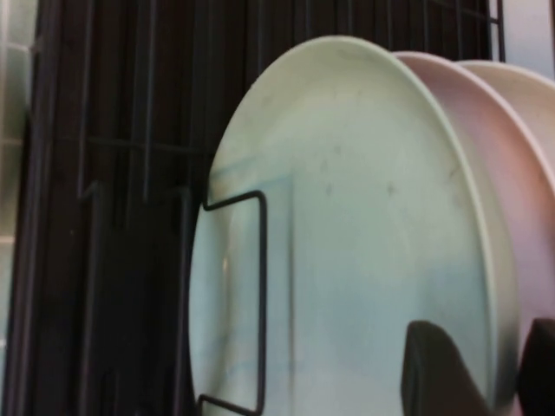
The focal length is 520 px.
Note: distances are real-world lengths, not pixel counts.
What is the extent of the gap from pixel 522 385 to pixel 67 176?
22.2 cm

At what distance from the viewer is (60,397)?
0.24 meters

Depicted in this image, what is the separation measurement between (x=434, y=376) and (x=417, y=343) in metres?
0.01

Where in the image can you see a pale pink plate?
(512, 173)

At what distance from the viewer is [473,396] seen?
0.08m

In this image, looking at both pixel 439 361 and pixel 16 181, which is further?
pixel 16 181

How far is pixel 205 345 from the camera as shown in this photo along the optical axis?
25.3cm

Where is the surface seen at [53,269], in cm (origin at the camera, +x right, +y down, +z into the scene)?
(-10.4, 2.7, 25.4)

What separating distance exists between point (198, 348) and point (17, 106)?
0.500 ft

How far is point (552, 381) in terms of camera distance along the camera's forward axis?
10.3 centimetres

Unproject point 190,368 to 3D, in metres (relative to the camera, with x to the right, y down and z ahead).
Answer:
(-0.039, 0.075, 0.254)

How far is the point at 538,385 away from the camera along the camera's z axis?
108mm

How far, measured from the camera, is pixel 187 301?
258 mm

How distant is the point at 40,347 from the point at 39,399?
2.3cm

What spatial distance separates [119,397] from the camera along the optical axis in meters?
0.25

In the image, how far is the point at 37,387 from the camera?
0.790 ft
